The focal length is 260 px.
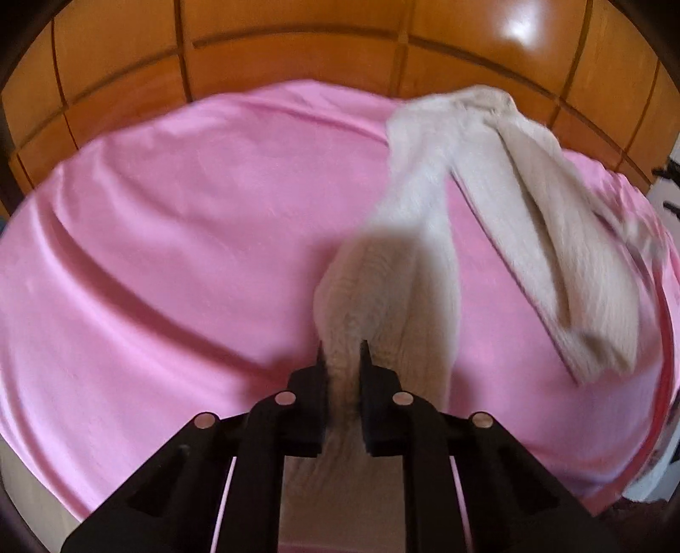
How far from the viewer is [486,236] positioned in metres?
0.189

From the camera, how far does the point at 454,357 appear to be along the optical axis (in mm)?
133

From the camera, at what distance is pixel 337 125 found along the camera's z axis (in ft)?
0.906

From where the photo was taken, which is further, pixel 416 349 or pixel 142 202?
pixel 142 202

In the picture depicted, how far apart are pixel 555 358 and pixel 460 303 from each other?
94 millimetres

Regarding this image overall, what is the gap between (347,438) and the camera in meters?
0.096

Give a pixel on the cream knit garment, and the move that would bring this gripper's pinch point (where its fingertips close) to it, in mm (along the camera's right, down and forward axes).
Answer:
[429, 221], offset (67, -81, 46)

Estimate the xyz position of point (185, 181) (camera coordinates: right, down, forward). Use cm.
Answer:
(-15.1, -10.4, 21.1)

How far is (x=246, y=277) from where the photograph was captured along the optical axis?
0.533 ft

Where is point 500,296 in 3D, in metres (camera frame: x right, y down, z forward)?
(0.115, 0.007, 0.159)

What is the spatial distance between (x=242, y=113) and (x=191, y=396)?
358 millimetres

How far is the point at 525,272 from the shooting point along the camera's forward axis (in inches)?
6.60

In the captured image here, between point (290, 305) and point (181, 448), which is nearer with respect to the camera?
point (181, 448)

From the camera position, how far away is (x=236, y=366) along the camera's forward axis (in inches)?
5.09

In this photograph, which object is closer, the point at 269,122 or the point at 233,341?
the point at 233,341

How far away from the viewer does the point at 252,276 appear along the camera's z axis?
163mm

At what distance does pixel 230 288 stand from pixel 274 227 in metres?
0.059

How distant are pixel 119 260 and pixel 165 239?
0.156ft

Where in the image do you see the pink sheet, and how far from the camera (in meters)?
(170, 255), 0.165 meters
